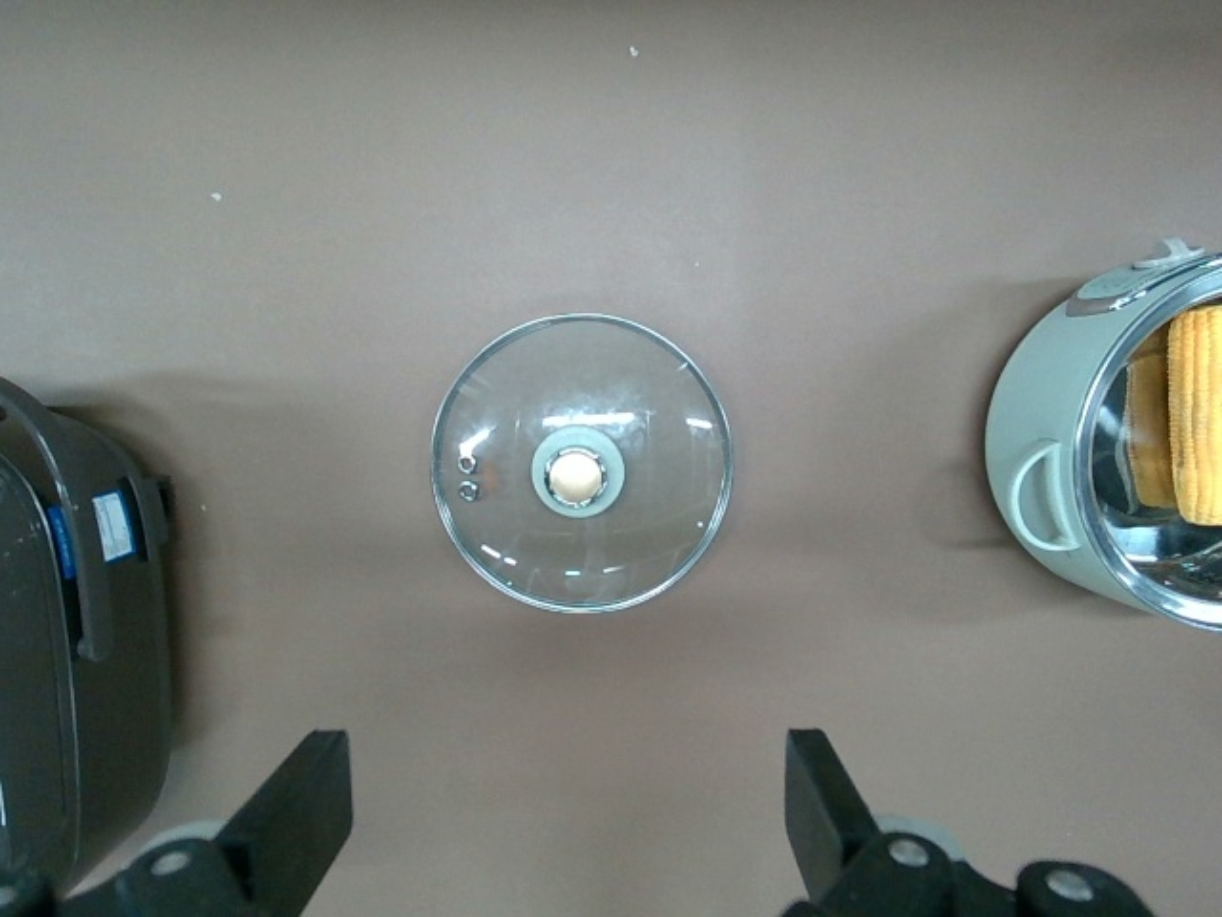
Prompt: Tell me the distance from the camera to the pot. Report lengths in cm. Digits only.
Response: 49

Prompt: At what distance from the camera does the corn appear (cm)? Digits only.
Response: 51

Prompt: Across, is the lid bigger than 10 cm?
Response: yes

